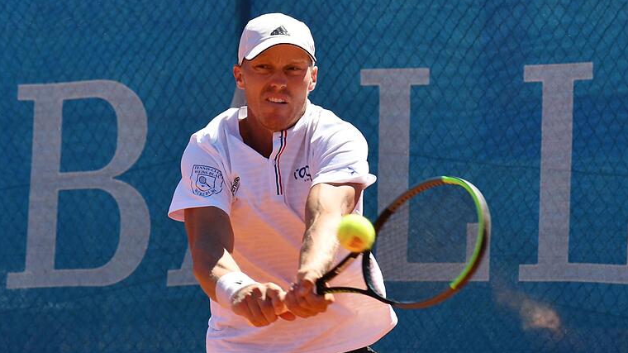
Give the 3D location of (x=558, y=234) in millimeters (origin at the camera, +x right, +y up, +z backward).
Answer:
(1217, -288, -10273)

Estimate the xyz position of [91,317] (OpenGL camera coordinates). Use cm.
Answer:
(-121, -77, -1117)

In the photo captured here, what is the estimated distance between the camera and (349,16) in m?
10.9

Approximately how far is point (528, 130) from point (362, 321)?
4.51 m

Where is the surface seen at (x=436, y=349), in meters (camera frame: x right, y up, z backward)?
(0.61, -0.86, -10.29)

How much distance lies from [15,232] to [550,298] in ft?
10.2

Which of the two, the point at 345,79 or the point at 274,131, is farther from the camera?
the point at 345,79

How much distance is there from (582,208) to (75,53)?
10.2ft

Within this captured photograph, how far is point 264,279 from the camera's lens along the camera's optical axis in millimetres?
6195

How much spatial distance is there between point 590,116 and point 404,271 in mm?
1215

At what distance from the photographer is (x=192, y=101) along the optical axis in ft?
36.8

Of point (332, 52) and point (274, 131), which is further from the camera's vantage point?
point (332, 52)

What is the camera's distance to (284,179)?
6109mm

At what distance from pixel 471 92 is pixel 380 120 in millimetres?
533

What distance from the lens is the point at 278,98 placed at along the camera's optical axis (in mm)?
6191

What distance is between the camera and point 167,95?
37.1 ft

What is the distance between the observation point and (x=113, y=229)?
11336mm

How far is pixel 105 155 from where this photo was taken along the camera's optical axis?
37.7 feet

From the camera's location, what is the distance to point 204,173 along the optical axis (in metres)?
6.10

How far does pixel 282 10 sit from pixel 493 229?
172 cm
